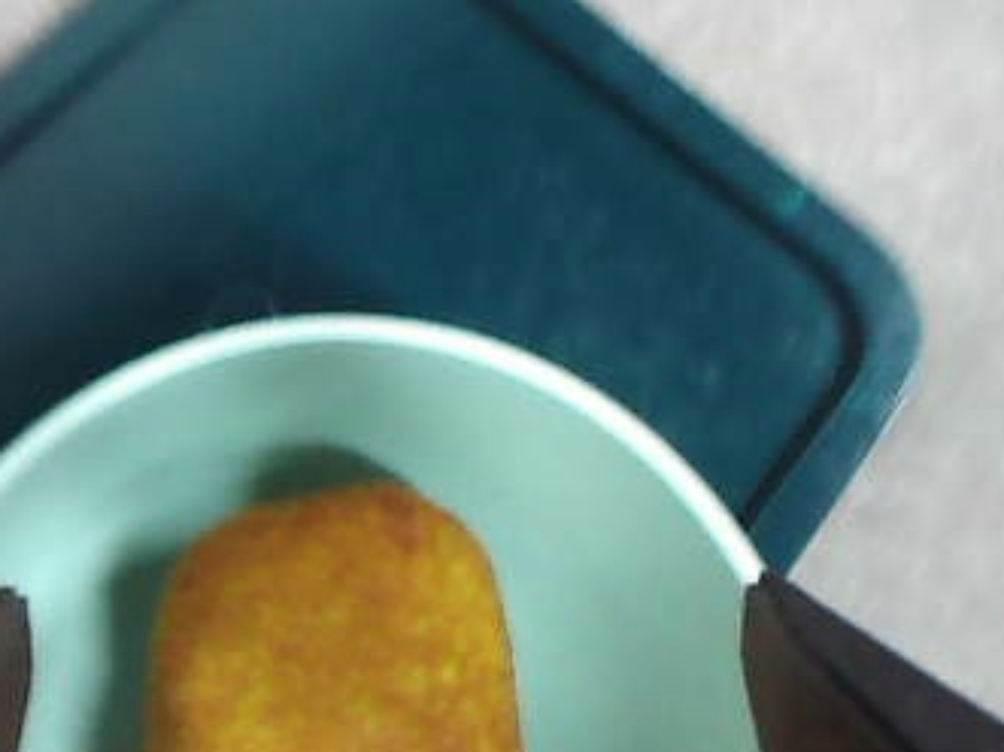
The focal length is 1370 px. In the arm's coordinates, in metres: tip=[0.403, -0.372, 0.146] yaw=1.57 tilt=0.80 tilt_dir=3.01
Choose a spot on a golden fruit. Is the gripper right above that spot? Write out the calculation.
Golden fruit: at (332, 747)
Going straight down, the gripper lands at: (334, 722)
Offset right in the image ≈ 0.000 m
Offset up in the image ≈ -0.003 m
Image right, in the arm's axes = (cos(yaw), sin(yaw)) = (cos(1.57), sin(1.57)) = (0.001, 1.000)
Image up, in the arm's axes = (-sin(yaw), cos(yaw)) = (-1.000, 0.001)
Move = offset right * image right + offset up * image up = 0.000 * (0.001, 1.000) + (-0.003) * (-1.000, 0.001) = (0.003, 0.000) m
Goal = tip + move = (0.403, -0.372) + (0.003, 0.000) = (0.406, -0.372) m
Distance to move = sqrt(0.003^2 + 0.000^2) = 0.003 m
Lined up (within 0.02 m)? 0.003 < 0.02, so yes
